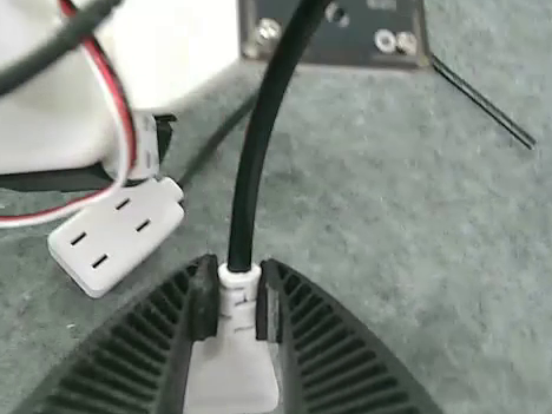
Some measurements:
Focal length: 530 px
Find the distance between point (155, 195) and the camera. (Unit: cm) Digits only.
22.4
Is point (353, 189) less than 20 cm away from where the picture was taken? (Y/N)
N
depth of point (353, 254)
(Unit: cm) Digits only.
26.4
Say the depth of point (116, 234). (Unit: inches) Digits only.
8.4
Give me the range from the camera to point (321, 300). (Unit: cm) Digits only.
11.6
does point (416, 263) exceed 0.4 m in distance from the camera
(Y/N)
N
